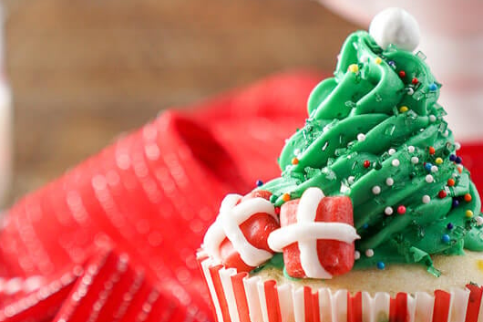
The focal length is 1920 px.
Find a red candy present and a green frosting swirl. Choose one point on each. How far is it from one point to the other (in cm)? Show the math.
Red candy present: pixel (315, 235), depth ~ 42.3 cm
Green frosting swirl: pixel (386, 159), depth ~ 44.1 cm
Offset across the image ~ 2.3 cm
Depth offset = 44.1 - 42.3 = 1.8 cm
Straight-line distance = sqrt(offset across the image**2 + depth offset**2) = sqrt(2.3**2 + 1.8**2) = 2.9 cm
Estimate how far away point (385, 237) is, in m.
0.44
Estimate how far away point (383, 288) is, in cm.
43.1
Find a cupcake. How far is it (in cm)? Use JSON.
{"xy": [364, 268], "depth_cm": 43.3}
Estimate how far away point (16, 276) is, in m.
0.60
